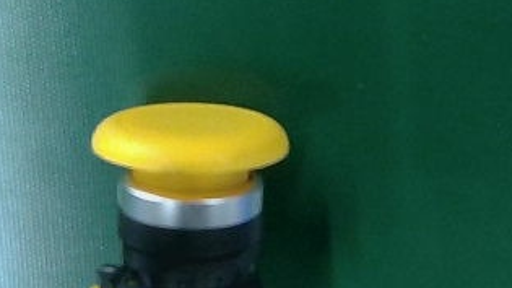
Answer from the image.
Guess the length of the yellow-capped button @ 182,152.
A) 41 mm B) 196 mm C) 90 mm D) 19 mm
A
